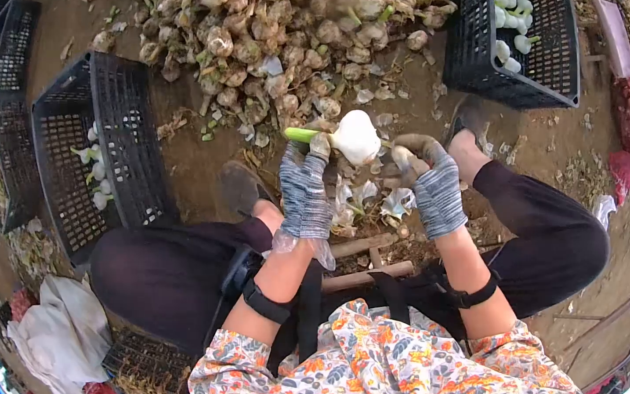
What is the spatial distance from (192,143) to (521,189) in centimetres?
75.4

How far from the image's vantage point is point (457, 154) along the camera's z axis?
0.547 metres

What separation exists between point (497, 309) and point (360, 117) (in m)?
0.308

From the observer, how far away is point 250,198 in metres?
0.602

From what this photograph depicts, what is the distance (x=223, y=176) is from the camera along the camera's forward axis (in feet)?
2.076

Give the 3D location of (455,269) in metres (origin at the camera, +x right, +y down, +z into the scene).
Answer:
(0.171, 0.093, 0.293)

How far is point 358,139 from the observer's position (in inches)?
11.24

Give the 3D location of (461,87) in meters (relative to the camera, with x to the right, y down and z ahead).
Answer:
(0.356, -0.272, 0.554)

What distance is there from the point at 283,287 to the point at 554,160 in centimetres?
91.7

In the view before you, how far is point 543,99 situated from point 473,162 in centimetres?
26.2

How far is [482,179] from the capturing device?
48.7 centimetres

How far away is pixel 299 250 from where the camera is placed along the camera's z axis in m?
0.301

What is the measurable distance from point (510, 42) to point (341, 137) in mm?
657

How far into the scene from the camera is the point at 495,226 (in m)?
0.684

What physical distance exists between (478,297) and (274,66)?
545mm

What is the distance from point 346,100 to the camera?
1.979 ft

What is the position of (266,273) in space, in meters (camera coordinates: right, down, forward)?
(-0.058, 0.088, 0.303)

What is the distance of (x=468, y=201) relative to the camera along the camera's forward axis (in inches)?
26.32
